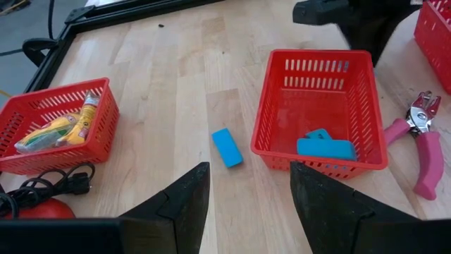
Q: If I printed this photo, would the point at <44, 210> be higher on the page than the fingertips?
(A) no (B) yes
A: (A)
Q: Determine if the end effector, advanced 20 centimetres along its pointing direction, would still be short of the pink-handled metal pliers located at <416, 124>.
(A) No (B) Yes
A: (A)
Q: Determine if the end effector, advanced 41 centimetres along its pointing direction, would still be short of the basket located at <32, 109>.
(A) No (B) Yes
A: (A)
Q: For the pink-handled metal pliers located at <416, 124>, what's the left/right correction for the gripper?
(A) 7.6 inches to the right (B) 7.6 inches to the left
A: (A)
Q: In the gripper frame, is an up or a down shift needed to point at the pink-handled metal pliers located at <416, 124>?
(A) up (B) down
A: (B)
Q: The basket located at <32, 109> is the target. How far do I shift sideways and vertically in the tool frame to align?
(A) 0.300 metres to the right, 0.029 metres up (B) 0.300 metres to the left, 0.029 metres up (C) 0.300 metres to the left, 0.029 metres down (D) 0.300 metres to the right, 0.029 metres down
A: (C)
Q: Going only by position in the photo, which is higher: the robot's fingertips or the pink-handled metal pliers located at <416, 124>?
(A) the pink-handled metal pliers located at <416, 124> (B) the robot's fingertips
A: (A)
